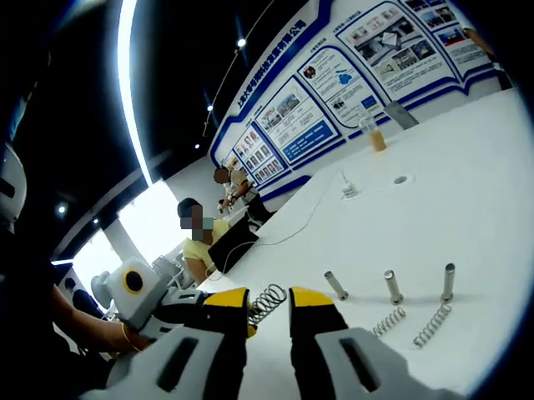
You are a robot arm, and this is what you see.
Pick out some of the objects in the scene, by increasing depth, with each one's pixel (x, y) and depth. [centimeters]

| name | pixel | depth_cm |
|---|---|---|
| metal pin | [396, 298] | 14.8 |
| metal pin | [342, 294] | 21.9 |
| plastic cup | [367, 125] | 65.7 |
| black laptop | [227, 251] | 66.8 |

